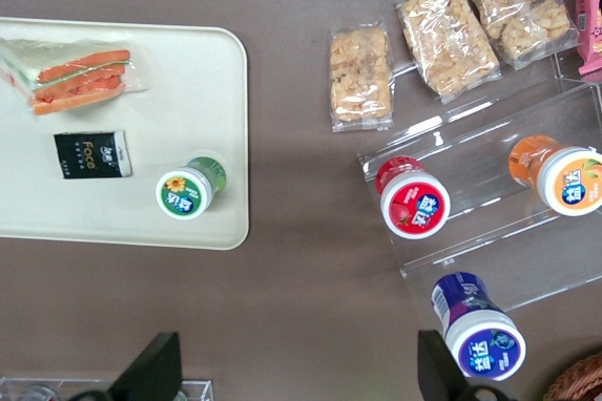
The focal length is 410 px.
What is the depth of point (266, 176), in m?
0.50
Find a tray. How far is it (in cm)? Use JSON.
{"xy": [178, 80], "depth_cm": 46.4}
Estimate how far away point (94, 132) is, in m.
0.46
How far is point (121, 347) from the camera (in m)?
0.58
